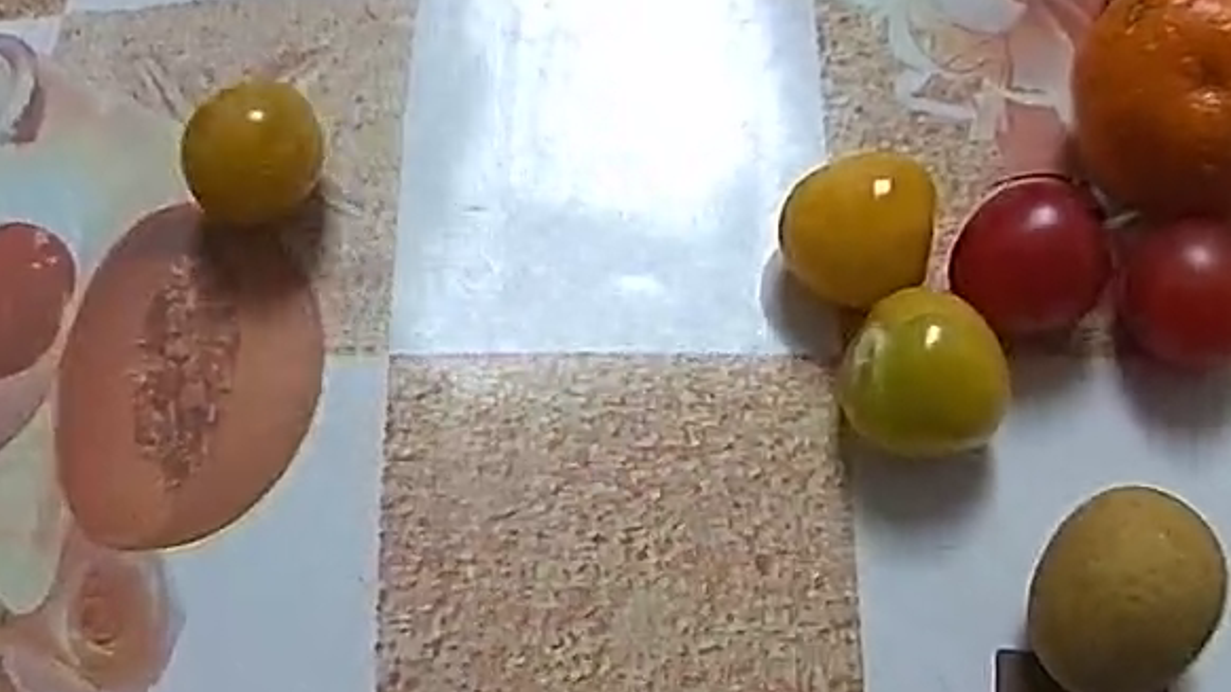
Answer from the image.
If the image is rotated 180 degrees, which side of the yellow cherry tomato near <252, 147> does the yellow-green tomato near <921, 386> end up on: left or right?
Answer: left
From the camera's view, is it untrue that the yellow cherry tomato near <252, 147> is not to the right of the yellow-green tomato near <921, 386>?
Answer: no
In a y-up frame laid over the photo, is the y component of the offset vector from the yellow cherry tomato near <252, 147> toward the yellow-green tomato near <921, 386> negative or positive?
Answer: negative
A horizontal line sweeps up the photo from the bottom edge. Which of the yellow-green tomato near <921, 386> or the yellow cherry tomato near <252, 147> does it touch first?
Answer: the yellow-green tomato
